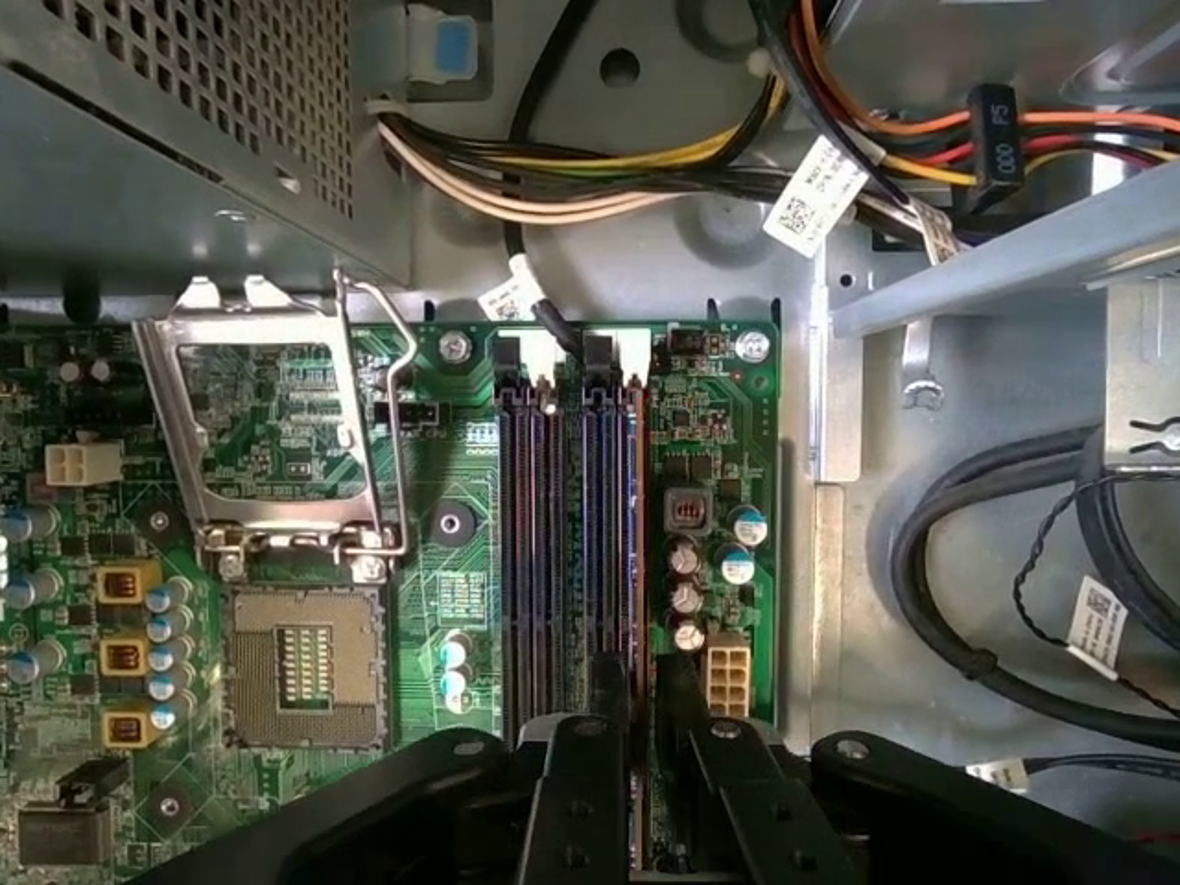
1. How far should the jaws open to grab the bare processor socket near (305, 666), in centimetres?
It measures about 3.9 cm.
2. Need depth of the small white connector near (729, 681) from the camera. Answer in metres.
0.168 m.
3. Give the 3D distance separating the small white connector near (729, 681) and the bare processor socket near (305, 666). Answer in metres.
Just about 0.105 m.
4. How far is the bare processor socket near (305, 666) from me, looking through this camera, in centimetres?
The camera is 18.3 cm from the bare processor socket near (305, 666).
